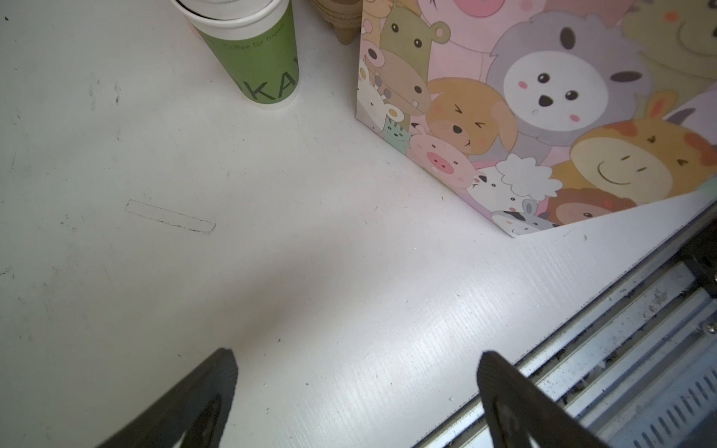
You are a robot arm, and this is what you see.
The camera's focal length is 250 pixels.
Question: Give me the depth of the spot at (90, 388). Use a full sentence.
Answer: The spot at (90, 388) has a depth from the camera of 8.6 in.

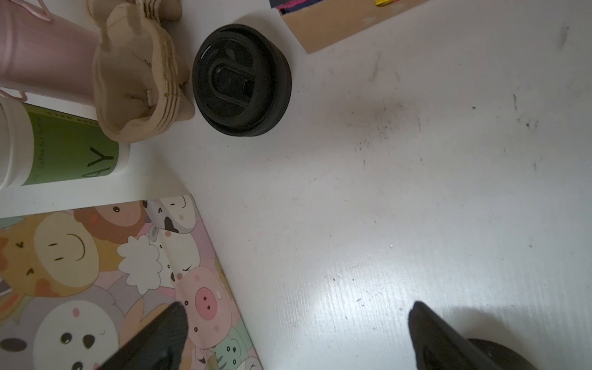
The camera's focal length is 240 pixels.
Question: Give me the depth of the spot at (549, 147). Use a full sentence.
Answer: The spot at (549, 147) has a depth from the camera of 6.2 in.

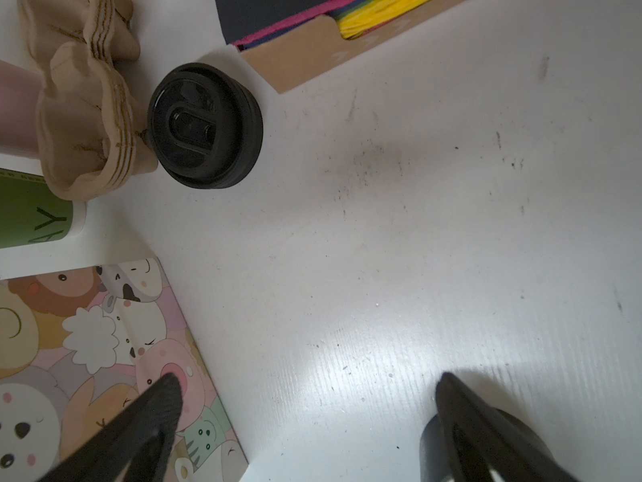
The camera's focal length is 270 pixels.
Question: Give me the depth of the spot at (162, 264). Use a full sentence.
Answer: The spot at (162, 264) has a depth from the camera of 10.6 in.

